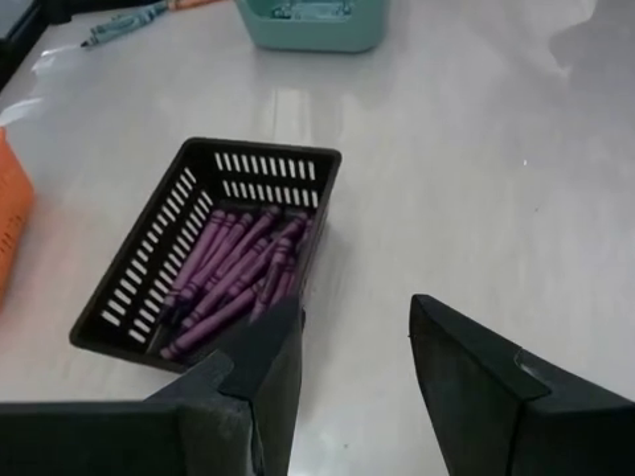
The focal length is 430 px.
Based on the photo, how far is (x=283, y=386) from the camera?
0.079m

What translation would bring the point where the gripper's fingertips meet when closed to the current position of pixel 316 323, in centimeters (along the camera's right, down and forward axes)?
(-1.0, 3.3, 15.7)

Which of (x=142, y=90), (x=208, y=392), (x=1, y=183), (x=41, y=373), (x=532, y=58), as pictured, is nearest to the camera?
(x=208, y=392)

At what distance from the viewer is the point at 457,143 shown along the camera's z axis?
347 millimetres

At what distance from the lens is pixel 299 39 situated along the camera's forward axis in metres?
0.435

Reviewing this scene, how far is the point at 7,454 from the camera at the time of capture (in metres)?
0.036

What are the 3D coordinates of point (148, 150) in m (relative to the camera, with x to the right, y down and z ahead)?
(-0.154, -0.080, 0.390)

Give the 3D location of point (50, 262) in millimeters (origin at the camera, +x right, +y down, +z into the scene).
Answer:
(-203, 19, 323)

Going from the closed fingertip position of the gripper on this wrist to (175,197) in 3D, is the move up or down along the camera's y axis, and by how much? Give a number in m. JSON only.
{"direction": "up", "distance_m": 0.047}

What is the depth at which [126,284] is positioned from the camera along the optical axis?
25.6cm

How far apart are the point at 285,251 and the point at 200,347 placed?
0.264 feet

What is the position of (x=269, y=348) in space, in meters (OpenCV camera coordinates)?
(-0.009, 0.019, 0.075)

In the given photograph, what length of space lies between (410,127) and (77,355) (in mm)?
303

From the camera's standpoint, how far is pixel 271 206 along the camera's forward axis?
31.9cm

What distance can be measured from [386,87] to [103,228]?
0.910 ft

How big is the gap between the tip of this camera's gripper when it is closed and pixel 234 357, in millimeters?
44

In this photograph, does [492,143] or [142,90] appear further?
[142,90]

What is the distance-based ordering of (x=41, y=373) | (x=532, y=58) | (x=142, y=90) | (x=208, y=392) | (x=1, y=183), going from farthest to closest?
(x=142, y=90) → (x=532, y=58) → (x=1, y=183) → (x=41, y=373) → (x=208, y=392)

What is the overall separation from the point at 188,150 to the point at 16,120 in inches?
10.90

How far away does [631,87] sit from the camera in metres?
0.363

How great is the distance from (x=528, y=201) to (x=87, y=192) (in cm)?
35.3

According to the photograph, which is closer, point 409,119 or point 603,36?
point 409,119

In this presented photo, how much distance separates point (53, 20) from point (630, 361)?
72.9 centimetres

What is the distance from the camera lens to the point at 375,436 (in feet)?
0.732

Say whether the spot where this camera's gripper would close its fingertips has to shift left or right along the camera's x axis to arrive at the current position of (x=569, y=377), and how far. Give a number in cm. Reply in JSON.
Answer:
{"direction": "right", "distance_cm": 2.9}

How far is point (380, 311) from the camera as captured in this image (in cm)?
26.6

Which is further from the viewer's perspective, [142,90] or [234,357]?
[142,90]
